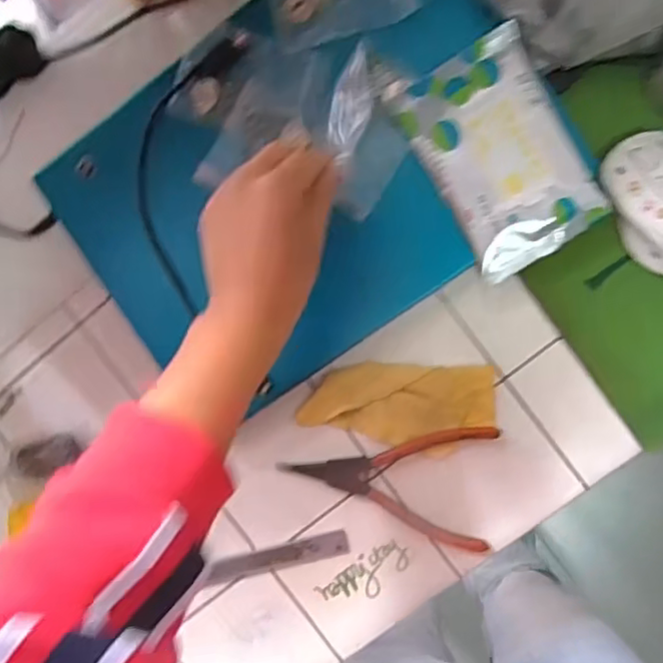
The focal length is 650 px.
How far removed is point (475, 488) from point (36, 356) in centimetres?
37.2

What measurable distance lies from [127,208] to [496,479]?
341mm

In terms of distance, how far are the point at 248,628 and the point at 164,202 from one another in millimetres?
340

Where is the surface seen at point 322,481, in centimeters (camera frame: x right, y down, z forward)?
(-0.6, 11.9, 50.2)

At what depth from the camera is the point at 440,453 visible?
0.482 m

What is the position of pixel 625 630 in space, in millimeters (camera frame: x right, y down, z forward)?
(553, 561, 1107)

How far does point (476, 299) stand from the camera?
48.6cm

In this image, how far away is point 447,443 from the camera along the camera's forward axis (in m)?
0.477

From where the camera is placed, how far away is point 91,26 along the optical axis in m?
0.530

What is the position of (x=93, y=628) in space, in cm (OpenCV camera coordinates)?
(-8.9, 11.2, 24.0)

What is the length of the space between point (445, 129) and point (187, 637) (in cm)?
43.6

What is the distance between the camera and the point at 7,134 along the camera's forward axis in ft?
1.806

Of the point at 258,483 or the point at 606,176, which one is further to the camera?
the point at 258,483

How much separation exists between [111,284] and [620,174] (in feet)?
1.229

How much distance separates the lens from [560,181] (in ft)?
1.464

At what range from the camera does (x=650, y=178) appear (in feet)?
1.427

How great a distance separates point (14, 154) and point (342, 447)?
33.5 cm

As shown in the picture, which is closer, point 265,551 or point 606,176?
point 606,176

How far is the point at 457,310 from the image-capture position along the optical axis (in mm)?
488

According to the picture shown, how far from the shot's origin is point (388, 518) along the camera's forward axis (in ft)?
1.622
